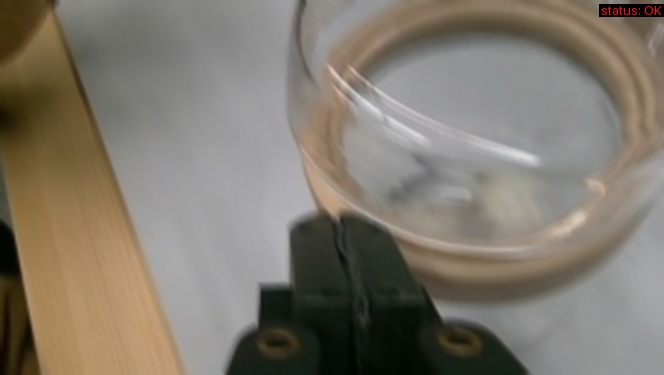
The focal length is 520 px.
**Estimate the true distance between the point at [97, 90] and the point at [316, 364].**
25.3cm

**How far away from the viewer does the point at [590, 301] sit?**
18.5cm

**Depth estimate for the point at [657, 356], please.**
17.4cm

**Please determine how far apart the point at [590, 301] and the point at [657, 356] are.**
2.5cm

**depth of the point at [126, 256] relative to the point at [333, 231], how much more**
12.9cm

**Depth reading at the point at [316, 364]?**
6.4cm

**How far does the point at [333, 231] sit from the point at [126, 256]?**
16.2cm

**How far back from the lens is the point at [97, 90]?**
27.2cm

